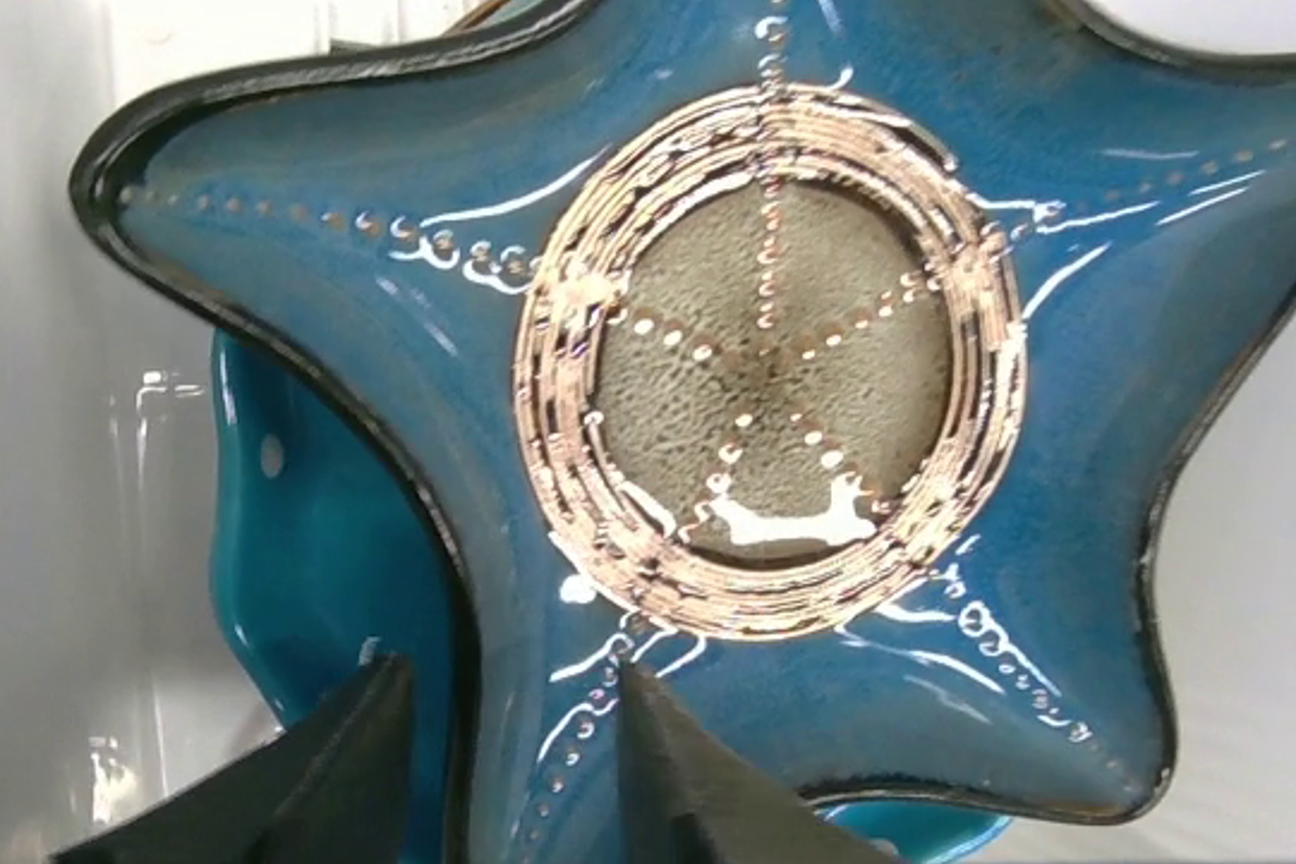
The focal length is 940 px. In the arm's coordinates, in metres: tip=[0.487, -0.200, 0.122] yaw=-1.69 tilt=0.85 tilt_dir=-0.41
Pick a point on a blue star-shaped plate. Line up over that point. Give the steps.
Blue star-shaped plate: pixel (422, 221)
Where the gripper would land: (497, 670)
Error right in the picture: about -0.015 m
Error up in the picture: about 0.072 m
Picture right, in the arm's axes = (cos(yaw), sin(yaw)) = (cos(-1.69), sin(-1.69)) = (-0.119, -0.993)
Picture up, in the arm's axes = (-sin(yaw), cos(yaw)) = (0.993, -0.119)
Move = error right * picture right + error up * picture up = -0.015 * (-0.119, -0.993) + 0.072 * (0.993, -0.119) = (0.073, 0.006) m
Target = tip + move = (0.487, -0.200) + (0.073, 0.006) = (0.560, -0.194) m
Length of the move = sqrt(0.073^2 + 0.006^2) = 0.073 m
Lined up already (within 0.02 m)? 0.073 >= 0.02, so no
